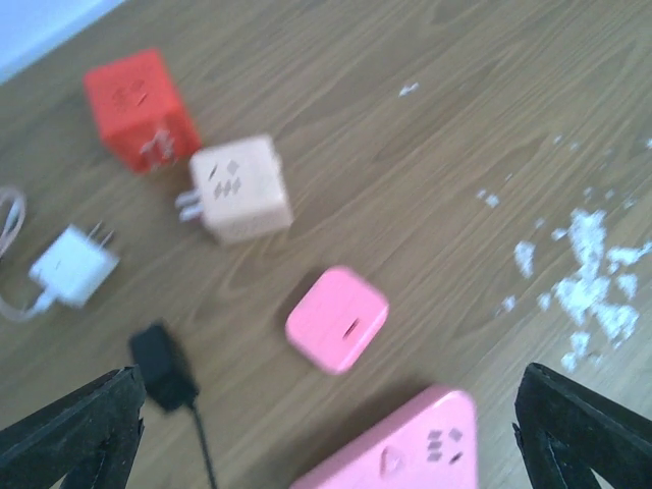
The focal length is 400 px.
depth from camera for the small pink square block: 28.7 centimetres
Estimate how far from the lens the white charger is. 28.8 centimetres
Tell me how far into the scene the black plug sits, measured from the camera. 24.5 centimetres
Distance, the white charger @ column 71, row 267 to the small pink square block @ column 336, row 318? 19.6 centimetres
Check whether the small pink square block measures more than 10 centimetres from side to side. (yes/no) No
